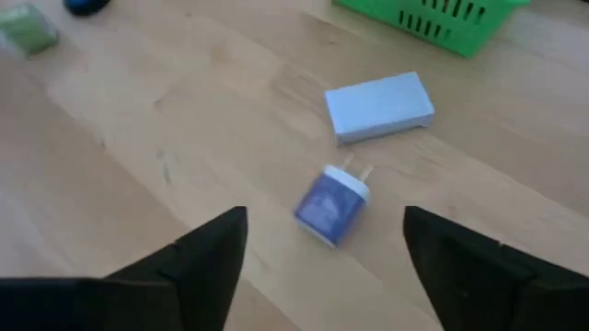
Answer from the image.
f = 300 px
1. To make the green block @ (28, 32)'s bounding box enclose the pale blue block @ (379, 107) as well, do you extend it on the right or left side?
right
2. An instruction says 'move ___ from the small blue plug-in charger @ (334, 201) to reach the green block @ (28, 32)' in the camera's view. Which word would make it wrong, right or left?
right
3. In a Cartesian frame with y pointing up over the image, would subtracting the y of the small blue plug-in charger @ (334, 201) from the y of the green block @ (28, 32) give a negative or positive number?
positive
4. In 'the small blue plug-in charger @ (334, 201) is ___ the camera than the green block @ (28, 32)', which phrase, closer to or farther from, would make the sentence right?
closer to
